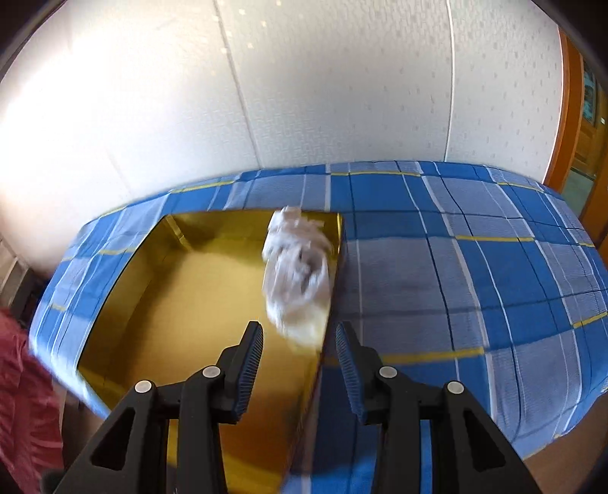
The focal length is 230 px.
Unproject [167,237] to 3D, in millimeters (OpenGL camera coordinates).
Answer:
(-212, 41, -328)

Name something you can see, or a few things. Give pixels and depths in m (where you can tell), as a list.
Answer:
- shallow gold box (182, 304): 0.272 m
- blue plaid sheet (475, 274)

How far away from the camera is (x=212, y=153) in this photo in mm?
432

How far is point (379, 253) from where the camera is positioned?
0.28 metres

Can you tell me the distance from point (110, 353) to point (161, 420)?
10.83 inches

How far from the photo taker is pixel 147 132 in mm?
375

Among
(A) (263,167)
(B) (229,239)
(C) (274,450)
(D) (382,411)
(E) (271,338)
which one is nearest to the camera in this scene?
(D) (382,411)

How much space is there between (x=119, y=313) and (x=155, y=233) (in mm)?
132

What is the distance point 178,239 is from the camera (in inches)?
13.62

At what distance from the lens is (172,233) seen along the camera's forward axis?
337 mm

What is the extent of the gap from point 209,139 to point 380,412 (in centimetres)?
50.6

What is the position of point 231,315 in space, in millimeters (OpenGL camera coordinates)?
(-78, -60, -254)

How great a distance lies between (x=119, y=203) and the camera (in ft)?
1.72

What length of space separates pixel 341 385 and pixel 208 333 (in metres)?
0.15

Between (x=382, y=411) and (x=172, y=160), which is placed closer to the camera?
(x=382, y=411)

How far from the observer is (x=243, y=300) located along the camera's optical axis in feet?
0.86

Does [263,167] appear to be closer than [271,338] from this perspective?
No

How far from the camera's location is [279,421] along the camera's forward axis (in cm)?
17.7
